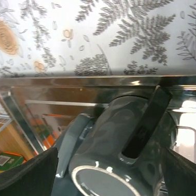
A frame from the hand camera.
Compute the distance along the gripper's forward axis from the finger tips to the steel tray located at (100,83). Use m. 0.083 m
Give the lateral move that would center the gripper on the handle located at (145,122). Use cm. right 2.7 cm
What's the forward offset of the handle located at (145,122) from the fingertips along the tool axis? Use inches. 0.8 in
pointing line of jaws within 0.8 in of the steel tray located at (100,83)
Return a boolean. true
